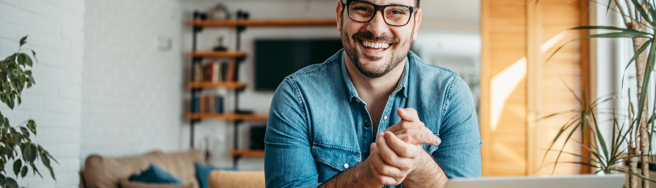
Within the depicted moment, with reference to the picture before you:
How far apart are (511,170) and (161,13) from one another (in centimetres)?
381

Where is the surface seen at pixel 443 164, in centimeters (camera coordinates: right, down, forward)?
(31, 19, 124)

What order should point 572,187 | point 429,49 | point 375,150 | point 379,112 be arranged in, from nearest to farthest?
point 572,187 < point 375,150 < point 379,112 < point 429,49

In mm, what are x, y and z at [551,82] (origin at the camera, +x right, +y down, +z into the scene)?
(1900, -94, 3908)

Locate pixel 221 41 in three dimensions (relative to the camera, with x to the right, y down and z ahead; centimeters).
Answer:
(-124, -61, 532)

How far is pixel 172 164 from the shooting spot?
4.16 meters

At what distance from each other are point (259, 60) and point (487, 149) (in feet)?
8.80

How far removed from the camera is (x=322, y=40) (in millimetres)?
5234

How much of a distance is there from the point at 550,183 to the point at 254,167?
15.8 feet

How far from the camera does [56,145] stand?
217cm

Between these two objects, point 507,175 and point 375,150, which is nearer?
point 375,150

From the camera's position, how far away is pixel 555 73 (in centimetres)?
390

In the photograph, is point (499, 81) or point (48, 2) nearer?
point (48, 2)

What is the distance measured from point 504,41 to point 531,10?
345mm

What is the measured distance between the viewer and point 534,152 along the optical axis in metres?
3.91

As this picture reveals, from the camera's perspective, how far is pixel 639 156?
5.07ft

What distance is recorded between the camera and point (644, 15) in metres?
1.54

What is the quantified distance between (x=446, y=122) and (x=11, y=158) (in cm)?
183

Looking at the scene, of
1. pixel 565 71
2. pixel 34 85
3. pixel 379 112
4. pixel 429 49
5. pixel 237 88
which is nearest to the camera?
pixel 379 112

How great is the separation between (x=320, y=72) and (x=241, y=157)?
168 inches

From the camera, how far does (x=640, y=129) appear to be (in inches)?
64.5

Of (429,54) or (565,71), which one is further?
(429,54)

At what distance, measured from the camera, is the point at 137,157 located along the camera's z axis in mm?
3797
